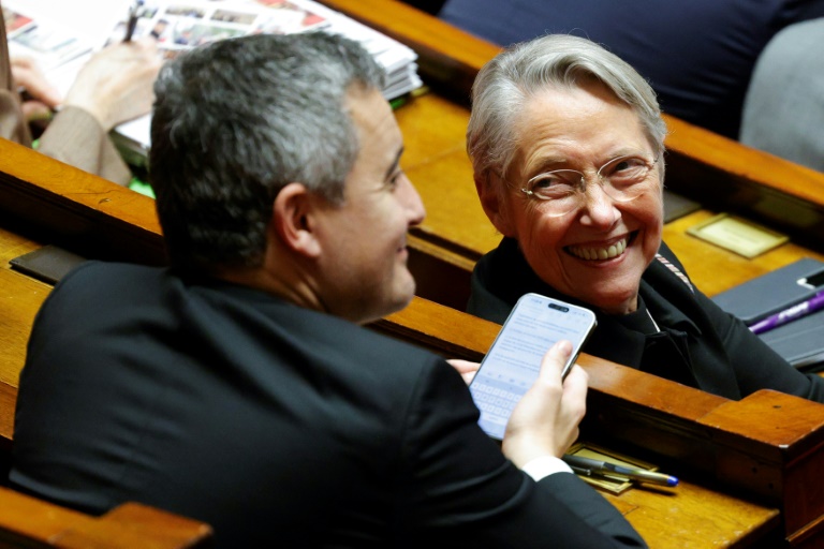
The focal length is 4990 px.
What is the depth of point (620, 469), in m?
4.169
